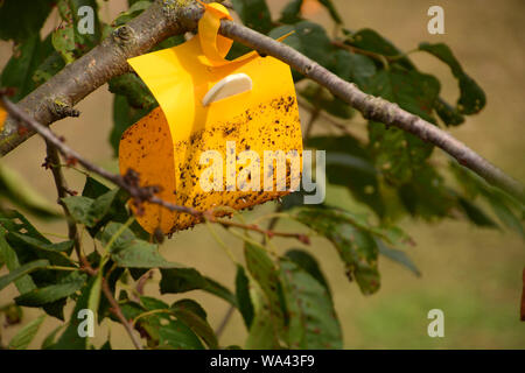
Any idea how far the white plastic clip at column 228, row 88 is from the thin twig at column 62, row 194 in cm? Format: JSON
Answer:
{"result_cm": 15.5}
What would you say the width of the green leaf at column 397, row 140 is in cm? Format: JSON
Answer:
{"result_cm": 5.4}
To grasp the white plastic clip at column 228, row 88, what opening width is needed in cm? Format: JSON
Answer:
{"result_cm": 1.2}
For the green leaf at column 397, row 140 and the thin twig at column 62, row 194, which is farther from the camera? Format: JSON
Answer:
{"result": "green leaf"}
